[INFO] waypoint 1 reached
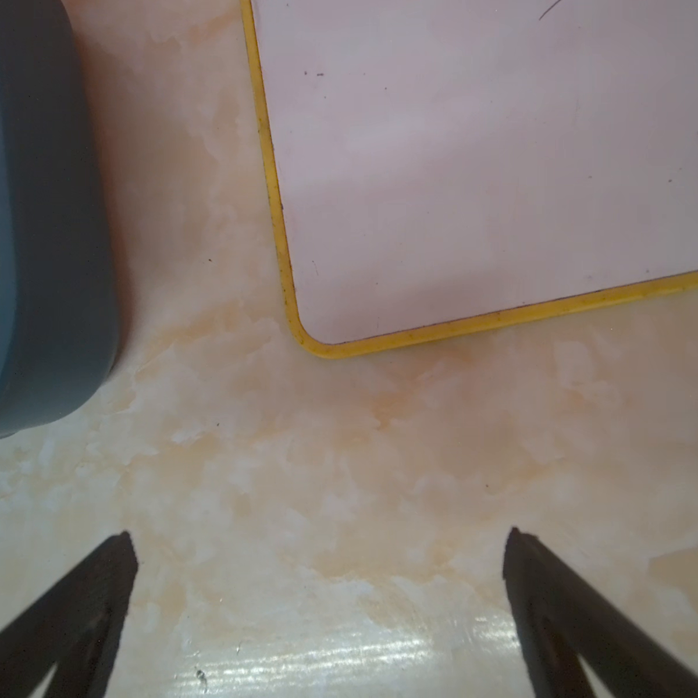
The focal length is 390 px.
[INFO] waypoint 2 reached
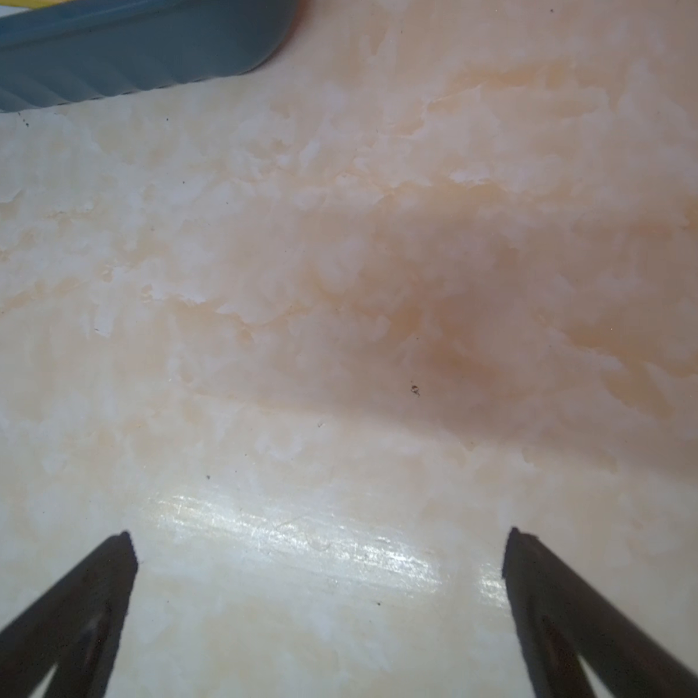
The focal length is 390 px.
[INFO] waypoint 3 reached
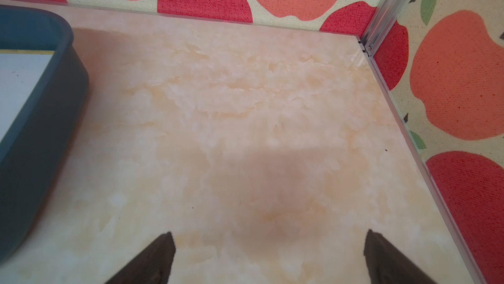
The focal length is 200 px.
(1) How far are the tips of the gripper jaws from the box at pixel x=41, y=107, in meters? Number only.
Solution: 0.218
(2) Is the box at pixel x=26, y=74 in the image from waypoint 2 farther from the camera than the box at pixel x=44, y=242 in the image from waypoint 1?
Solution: Yes.
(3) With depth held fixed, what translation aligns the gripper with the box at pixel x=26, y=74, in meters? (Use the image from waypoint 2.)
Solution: left: 0.146, up: 0.113
